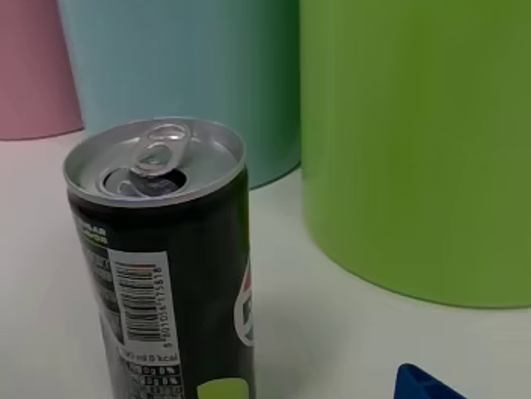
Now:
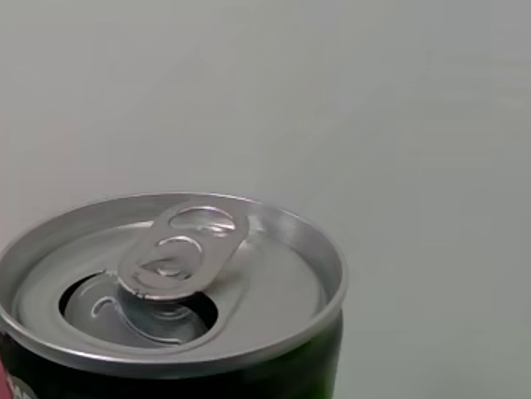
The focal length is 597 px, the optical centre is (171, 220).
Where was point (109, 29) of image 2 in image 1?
out of view
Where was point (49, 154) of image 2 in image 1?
out of view
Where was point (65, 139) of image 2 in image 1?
out of view
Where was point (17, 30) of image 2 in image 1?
out of view
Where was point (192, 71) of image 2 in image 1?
out of view
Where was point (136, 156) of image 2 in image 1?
out of view
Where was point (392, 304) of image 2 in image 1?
out of view
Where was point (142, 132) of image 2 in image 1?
out of view
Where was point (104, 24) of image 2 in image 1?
out of view
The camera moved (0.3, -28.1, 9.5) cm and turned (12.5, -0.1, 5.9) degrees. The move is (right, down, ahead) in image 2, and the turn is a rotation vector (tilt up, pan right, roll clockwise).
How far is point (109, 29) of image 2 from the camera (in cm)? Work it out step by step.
In image 1: out of view, so can't triangulate
Depth by eye ≈ 27.7 cm
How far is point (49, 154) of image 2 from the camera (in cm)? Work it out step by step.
In image 1: out of view, so can't triangulate
Depth by eye ≈ 33.5 cm
